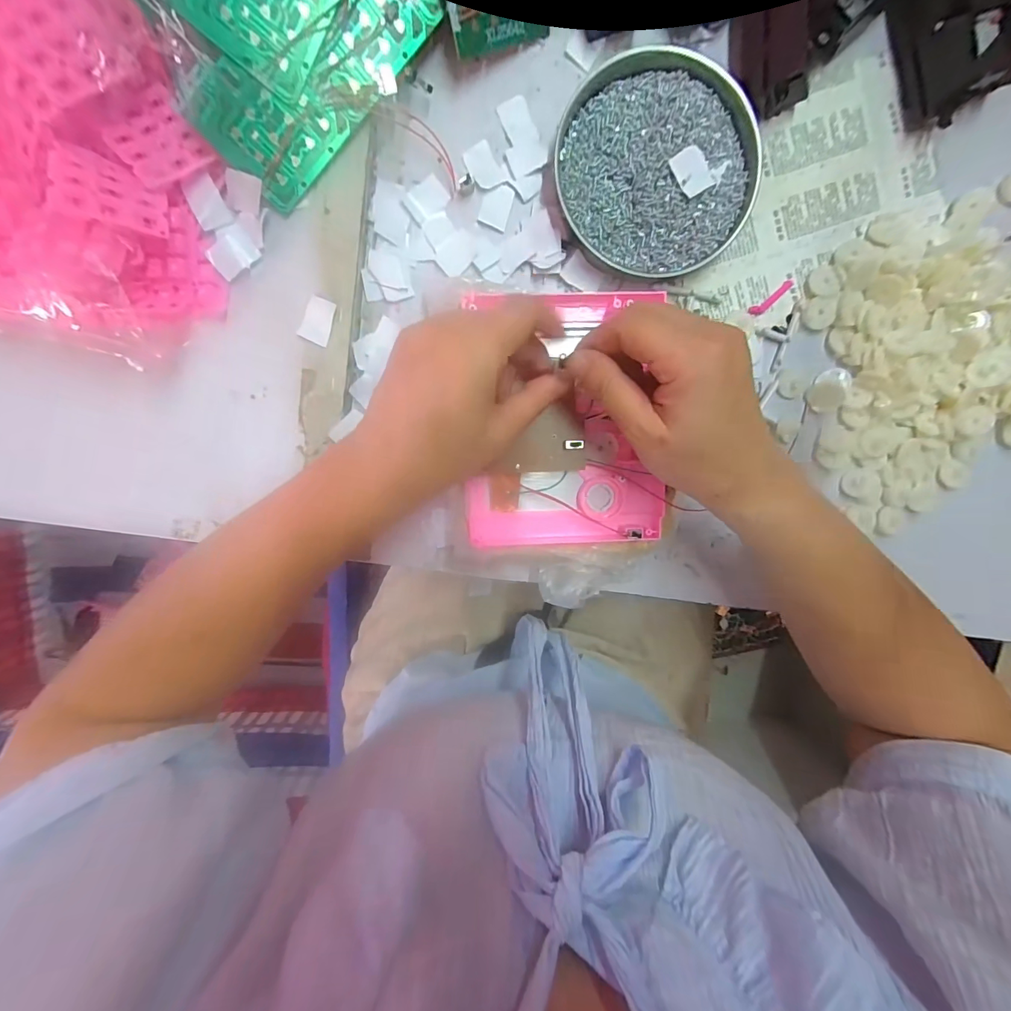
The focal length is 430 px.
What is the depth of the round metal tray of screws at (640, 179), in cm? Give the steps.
Edges: (657, 44), (657, 281)
Physical size: about 16.4 cm
Size in pixels = 281 - 44 = 237 px
Distance = focal length * physical size / size in pixels = 430 * 16.4 / 237 = 29.8 cm
